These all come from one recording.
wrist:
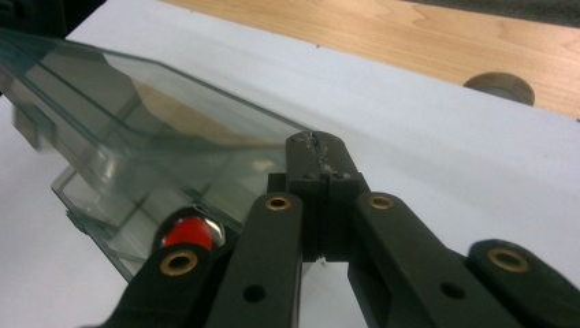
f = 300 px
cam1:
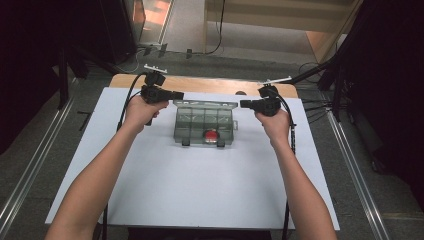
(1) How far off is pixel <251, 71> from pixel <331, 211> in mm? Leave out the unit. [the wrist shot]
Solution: 241
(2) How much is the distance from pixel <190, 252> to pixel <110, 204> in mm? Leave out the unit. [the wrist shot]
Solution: 247
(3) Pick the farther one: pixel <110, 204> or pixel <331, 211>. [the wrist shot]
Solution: pixel <110, 204>
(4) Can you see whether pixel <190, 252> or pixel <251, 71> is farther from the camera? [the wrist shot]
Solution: pixel <251, 71>
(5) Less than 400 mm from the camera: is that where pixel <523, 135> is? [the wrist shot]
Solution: yes
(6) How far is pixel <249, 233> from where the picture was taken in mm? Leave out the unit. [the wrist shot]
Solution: 67
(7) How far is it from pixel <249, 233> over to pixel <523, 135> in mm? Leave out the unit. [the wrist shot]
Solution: 204
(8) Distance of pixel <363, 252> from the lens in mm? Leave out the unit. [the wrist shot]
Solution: 77
